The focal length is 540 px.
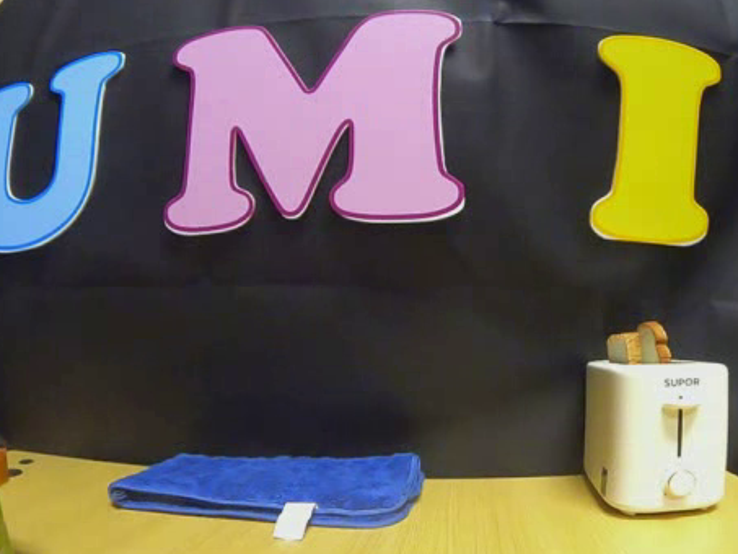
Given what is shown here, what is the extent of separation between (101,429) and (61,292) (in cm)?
24.8

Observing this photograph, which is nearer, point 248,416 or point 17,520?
point 17,520

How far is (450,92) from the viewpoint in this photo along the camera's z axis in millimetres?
616

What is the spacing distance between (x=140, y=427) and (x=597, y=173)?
2.457ft

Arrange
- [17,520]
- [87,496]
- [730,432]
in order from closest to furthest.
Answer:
[17,520]
[730,432]
[87,496]

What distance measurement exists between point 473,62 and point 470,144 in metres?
0.127

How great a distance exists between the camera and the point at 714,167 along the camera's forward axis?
54.2 centimetres

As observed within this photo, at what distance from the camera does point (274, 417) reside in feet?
2.236

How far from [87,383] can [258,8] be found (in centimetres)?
67.4

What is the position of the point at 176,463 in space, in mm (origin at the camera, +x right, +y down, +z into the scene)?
(-281, 282, 659)

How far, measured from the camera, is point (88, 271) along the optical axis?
707 mm

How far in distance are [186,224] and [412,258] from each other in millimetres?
311

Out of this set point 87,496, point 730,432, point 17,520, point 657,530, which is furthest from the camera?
point 87,496

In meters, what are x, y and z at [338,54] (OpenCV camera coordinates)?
(-0.051, -0.336, 0.637)

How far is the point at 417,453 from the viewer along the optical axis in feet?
2.151

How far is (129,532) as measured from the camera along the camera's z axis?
0.443m

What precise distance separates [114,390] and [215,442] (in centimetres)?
18.6

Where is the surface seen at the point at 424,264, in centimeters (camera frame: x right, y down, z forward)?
(6.7, -1.8, 64.0)

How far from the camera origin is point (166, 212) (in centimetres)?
68.7

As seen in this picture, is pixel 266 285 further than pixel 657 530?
Yes

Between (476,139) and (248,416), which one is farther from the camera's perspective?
(248,416)

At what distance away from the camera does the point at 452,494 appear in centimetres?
57.8

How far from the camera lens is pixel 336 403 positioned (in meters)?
0.667
